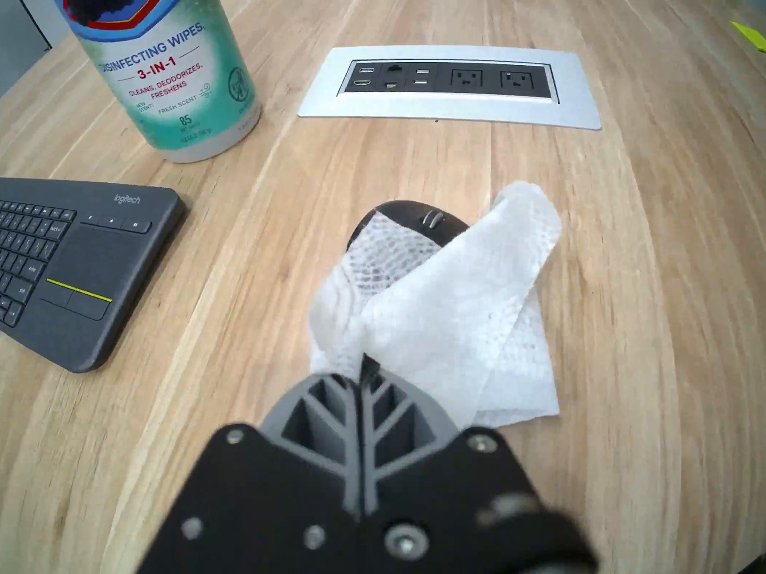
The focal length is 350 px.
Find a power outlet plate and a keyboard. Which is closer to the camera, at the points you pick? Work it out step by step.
Power outlet plate: pixel (378, 82), depth ≈ 31.0 cm
Keyboard: pixel (50, 259), depth ≈ 23.8 cm
Comparison: 23.8 < 31.0
Closer to the camera: keyboard
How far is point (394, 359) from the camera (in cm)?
13.5
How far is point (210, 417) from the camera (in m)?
0.177
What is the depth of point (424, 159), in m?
0.251
